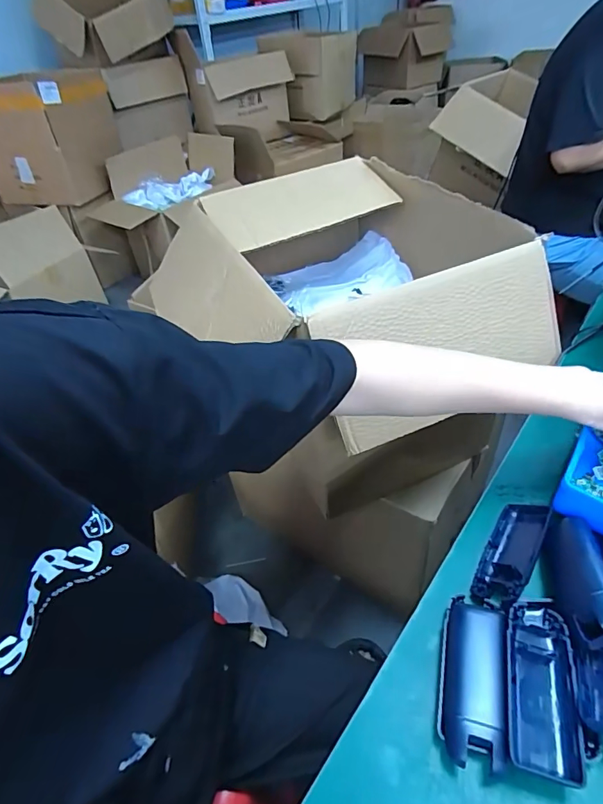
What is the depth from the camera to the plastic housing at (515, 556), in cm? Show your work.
Opposite edges: (532, 505), (490, 607)
Physical span across the view ≈ 9.8 cm
Span in pixels = √((532 − 490)² + (607 − 505)²) = 110 px
Focal length ≈ 450 px
Depth = focal length × physical span ÷ span in pixels = 450 × 9.8 ÷ 110 = 40.1 cm
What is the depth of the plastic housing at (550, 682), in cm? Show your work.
Opposite edges: (540, 603), (548, 779)
Physical span across the view ≈ 12.5 cm
Span in pixels = √((548 − 540)² + (779 − 603)²) = 176 px
Depth = focal length × physical span ÷ span in pixels = 450 × 12.5 ÷ 176 = 32.0 cm
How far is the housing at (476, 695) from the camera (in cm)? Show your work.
Opposite edges: (462, 596), (462, 767)
Physical span across the view ≈ 12.6 cm
Span in pixels = 767 − 596 = 171 px
Depth = focal length × physical span ÷ span in pixels = 450 × 12.6 ÷ 171 = 33.2 cm
